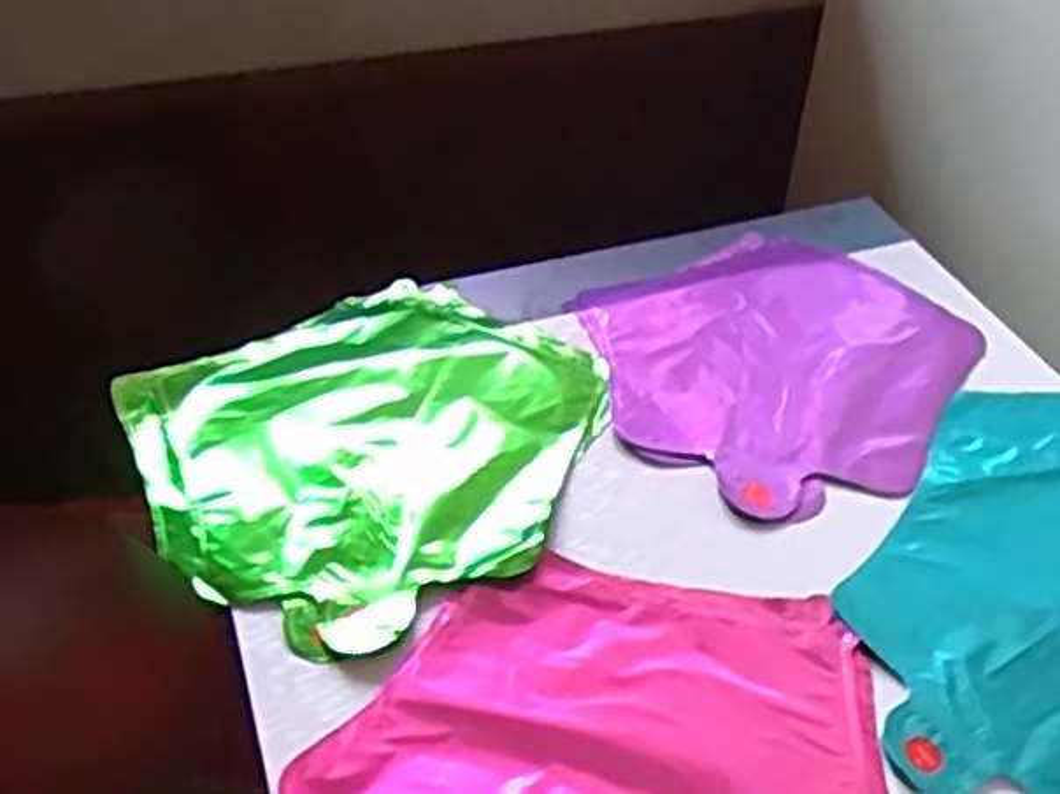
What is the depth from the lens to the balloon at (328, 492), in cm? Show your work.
Edge pixels: (156, 546), (606, 391)
Physical size parallel to the image plane ≈ 25.1 cm
Apparent size = √((606 - 156)² + (546 - 391)²) = 476 px
Focal length ≈ 1100 px
Distance from the camera = focal length × physical size / apparent size = 1100 × 25.1 / 476 = 58.0 cm
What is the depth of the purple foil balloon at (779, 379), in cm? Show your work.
Edge pixels: (594, 345), (986, 345)
Physical size parallel to the image plane ≈ 23.2 cm
Apparent size = 986 - 594 = 392 px
Distance from the camera = focal length × physical size / apparent size = 1100 × 23.2 / 392 = 65.1 cm
